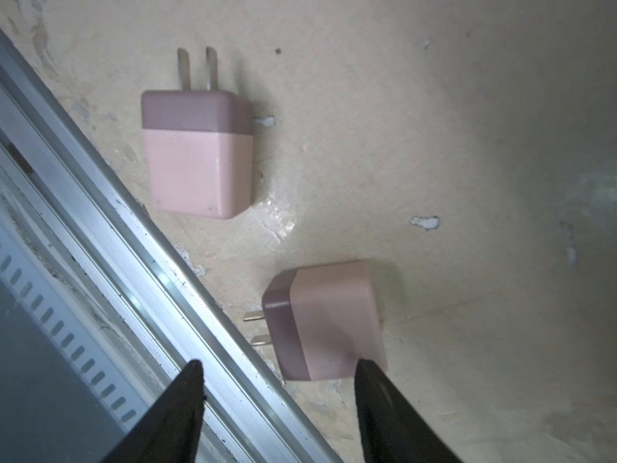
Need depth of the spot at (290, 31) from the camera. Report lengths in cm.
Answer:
The spot at (290, 31) has a depth from the camera of 10.6 centimetres.
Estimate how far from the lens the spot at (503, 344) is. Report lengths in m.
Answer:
The spot at (503, 344) lies at roughly 0.123 metres from the camera.
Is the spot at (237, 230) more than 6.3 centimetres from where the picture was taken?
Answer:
yes
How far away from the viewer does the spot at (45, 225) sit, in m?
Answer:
In camera coordinates, the spot at (45, 225) has a depth of 0.150 metres.
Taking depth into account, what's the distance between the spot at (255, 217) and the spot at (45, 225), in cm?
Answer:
The direct distance between the spot at (255, 217) and the spot at (45, 225) works out to 14.5 centimetres.
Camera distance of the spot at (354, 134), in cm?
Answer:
The estimated depth of the spot at (354, 134) from the camera is 11.2 centimetres.
